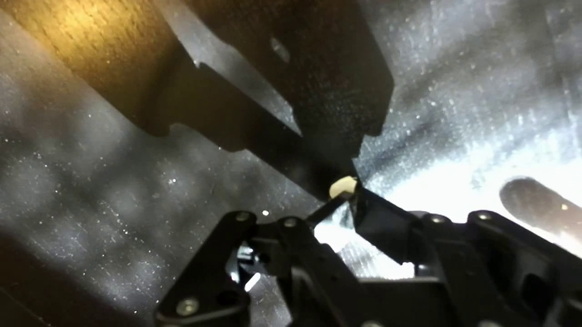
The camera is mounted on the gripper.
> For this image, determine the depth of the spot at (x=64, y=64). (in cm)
approx. 13.7 centimeters
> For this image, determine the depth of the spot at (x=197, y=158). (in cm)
approx. 15.6 centimeters
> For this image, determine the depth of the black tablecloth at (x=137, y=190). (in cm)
approx. 16.3 centimeters
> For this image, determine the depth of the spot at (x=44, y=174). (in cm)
approx. 15.9 centimeters
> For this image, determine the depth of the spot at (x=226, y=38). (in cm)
approx. 13.3 centimeters
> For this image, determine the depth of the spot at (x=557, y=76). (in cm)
approx. 14.0 centimeters
